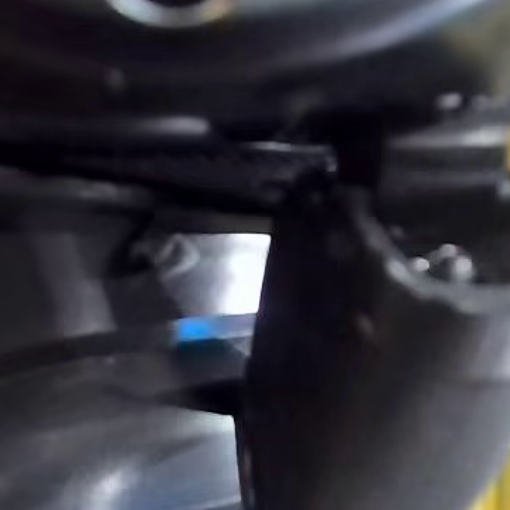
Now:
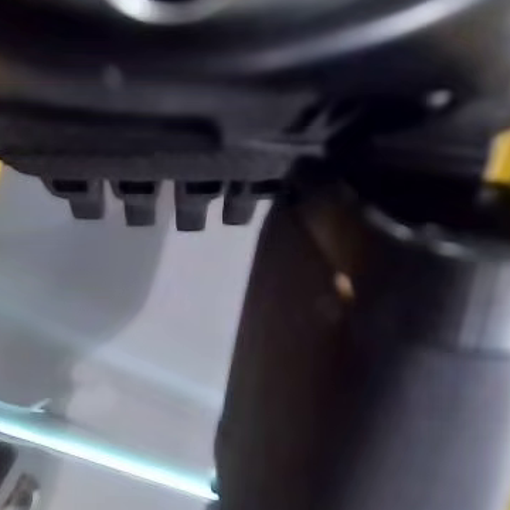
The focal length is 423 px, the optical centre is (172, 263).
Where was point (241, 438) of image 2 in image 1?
on the gripper
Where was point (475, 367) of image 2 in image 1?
moved
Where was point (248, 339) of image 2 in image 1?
on the gripper
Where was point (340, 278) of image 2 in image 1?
on the gripper
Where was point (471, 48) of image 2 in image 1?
on the gripper
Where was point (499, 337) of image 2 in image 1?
moved
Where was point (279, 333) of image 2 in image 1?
on the gripper
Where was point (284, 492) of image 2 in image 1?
on the gripper
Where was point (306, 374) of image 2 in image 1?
on the gripper
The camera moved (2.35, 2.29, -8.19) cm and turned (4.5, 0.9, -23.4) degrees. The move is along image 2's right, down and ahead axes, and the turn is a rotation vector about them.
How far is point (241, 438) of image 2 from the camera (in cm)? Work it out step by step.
In image 1: it moves with the camera, so can't triangulate
Depth by eye: about 7.0 cm
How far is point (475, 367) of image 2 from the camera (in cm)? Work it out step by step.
In image 1: it moved, so can't triangulate
Depth by eye: about 4.4 cm
